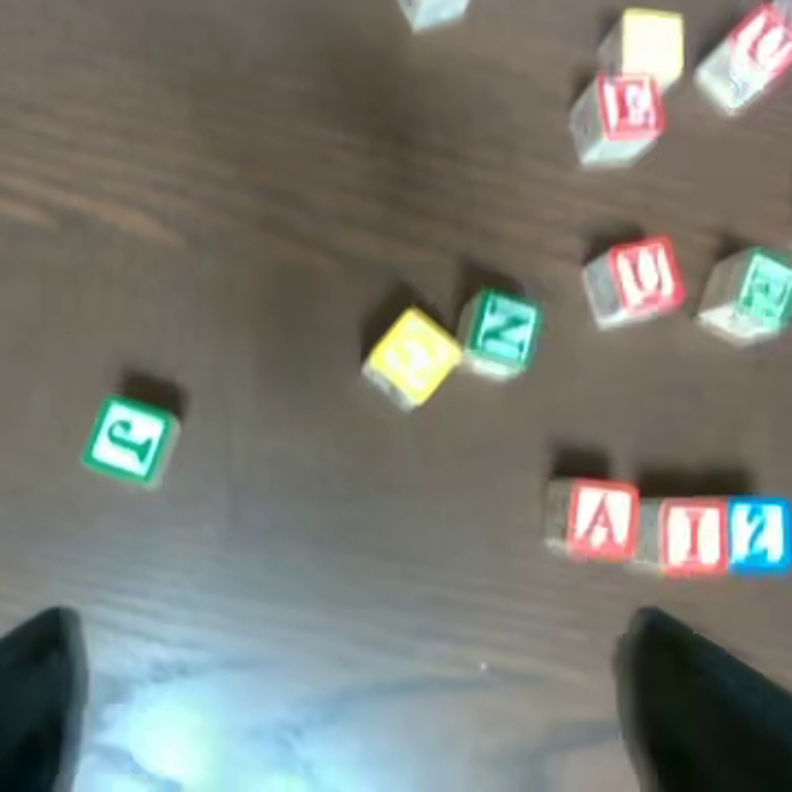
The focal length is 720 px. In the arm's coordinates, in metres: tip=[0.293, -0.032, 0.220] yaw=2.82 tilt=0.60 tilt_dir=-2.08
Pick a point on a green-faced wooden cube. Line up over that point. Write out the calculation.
Green-faced wooden cube: pixel (137, 430)
Where the gripper would land: (276, 538)
Gap right in the picture ≈ -0.059 m
Gap up in the picture ≈ 0.046 m
Picture right, in the arm's axes = (cos(yaw), sin(yaw)) = (cos(2.82), sin(2.82)) = (-0.949, 0.316)
Picture up, in the arm's axes = (-sin(yaw), cos(yaw)) = (-0.316, -0.949)
Move = gap right × picture right + gap up × picture up = -0.059 × (-0.949, 0.316) + 0.046 × (-0.316, -0.949) = (0.041, -0.062) m
Target = tip + move = (0.293, -0.032) + (0.041, -0.062) = (0.334, -0.094) m
Distance to move = √(0.041² + (-0.062)²) = 0.074 m
Lined up before moving (within 0.02 m)? 0.074 ≥ 0.02, so no
